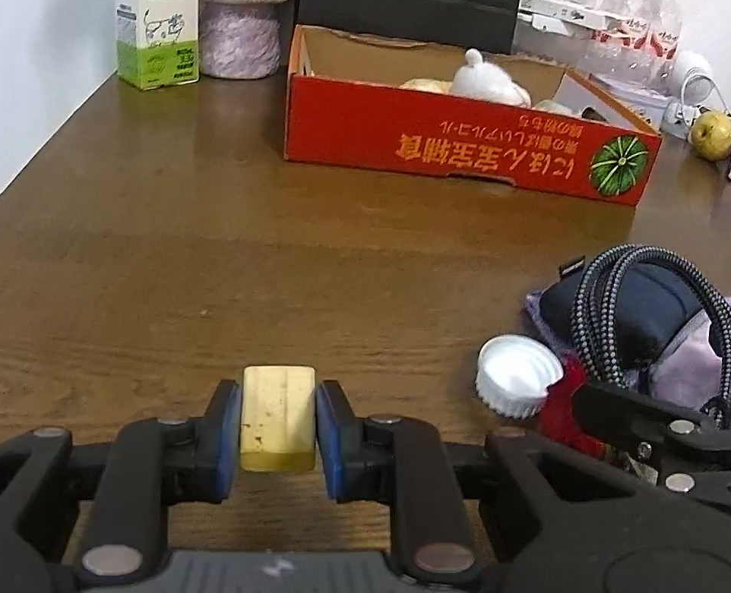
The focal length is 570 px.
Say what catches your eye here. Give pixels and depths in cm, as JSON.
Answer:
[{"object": "yellow block", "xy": [278, 417], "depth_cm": 14.4}, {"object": "red box", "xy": [466, 148], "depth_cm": 43.4}]

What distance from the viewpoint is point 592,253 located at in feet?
1.281

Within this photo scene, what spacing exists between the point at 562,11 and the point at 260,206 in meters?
0.474

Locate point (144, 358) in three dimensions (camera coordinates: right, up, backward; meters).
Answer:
(-0.099, -0.029, -0.241)

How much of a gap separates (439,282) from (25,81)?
0.689 m

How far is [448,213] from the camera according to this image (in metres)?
0.401

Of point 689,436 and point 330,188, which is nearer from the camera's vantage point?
point 689,436

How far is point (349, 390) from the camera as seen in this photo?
24.9 centimetres

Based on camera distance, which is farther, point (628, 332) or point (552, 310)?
point (552, 310)

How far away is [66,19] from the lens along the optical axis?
622mm

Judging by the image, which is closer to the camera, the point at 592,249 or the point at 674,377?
the point at 674,377

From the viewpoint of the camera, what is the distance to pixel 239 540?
18.0cm

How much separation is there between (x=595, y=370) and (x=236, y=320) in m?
0.171

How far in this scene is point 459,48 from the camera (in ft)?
1.957

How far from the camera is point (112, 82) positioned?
0.560 metres

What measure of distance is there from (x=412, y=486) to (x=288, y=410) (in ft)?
0.226

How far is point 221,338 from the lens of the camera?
0.860ft

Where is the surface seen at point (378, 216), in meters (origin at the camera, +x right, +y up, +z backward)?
(0.009, 0.054, -0.383)
